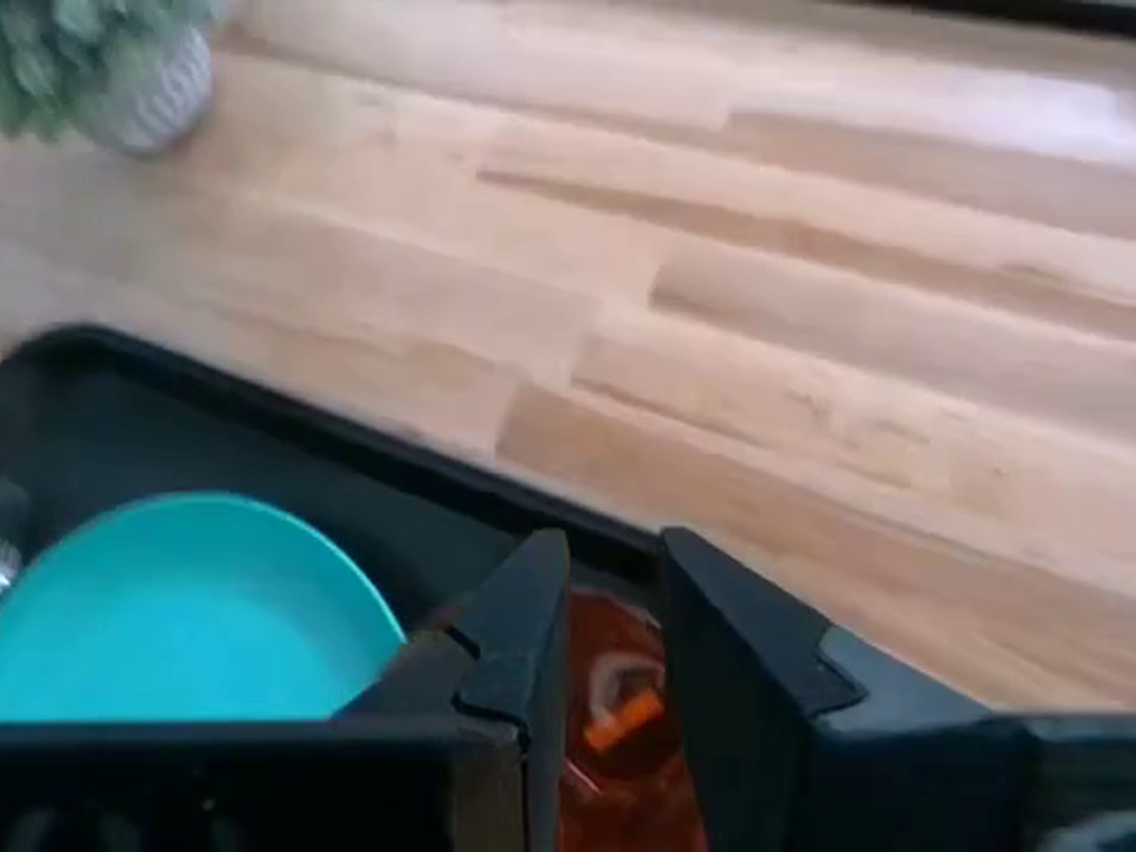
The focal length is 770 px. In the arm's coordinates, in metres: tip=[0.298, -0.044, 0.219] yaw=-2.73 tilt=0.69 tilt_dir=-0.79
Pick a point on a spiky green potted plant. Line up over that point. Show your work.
Spiky green potted plant: at (93, 67)
Going straight down, the gripper lands at: (728, 615)
Gap right in the image ≈ -0.288 m
Gap up in the image ≈ 0.263 m
Image right, in the arm's axes = (cos(yaw), sin(yaw)) = (cos(-2.73), sin(-2.73)) = (-0.916, -0.400)
Image up, in the arm's axes = (-sin(yaw), cos(yaw)) = (0.400, -0.916)
Move = gap right × image right + gap up × image up = -0.288 × (-0.916, -0.400) + 0.263 × (0.400, -0.916) = (0.369, -0.126) m
Goal = tip + move = (0.298, -0.044) + (0.369, -0.126) = (0.667, -0.170) m
Distance to move = √(0.369² + (-0.126)²) = 0.390 m
Lined up to begin with (within 0.02 m)? 0.390 ≥ 0.02, so no
